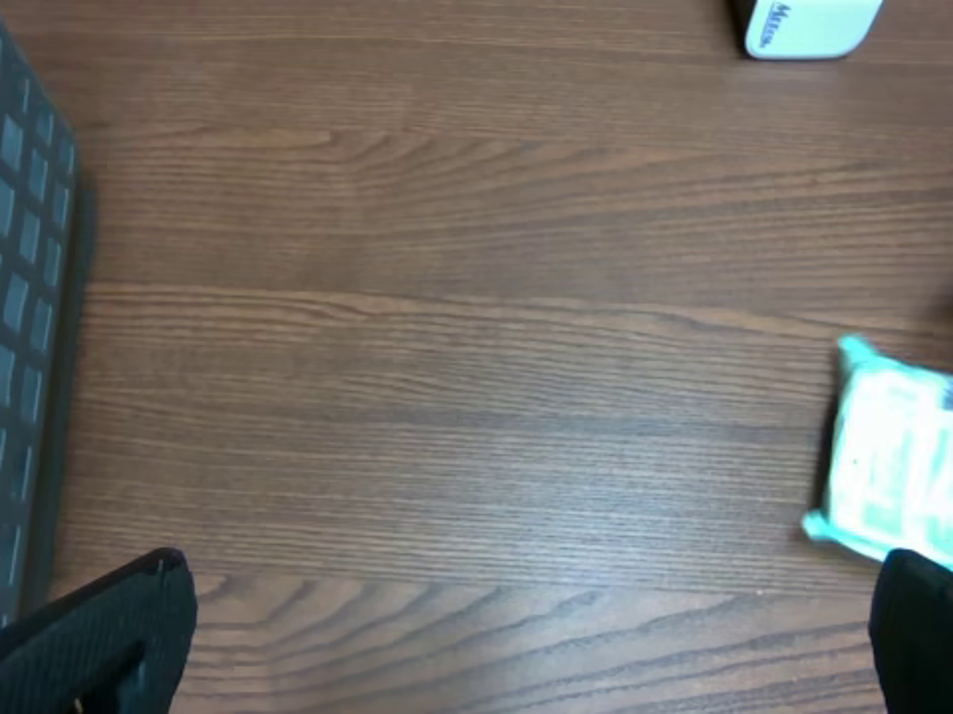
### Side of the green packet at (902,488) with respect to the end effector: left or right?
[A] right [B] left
[A] right

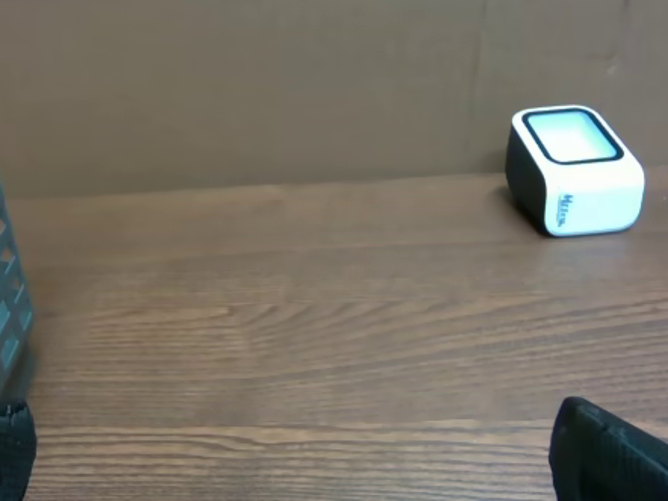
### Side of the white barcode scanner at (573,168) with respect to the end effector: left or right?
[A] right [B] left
[A] right

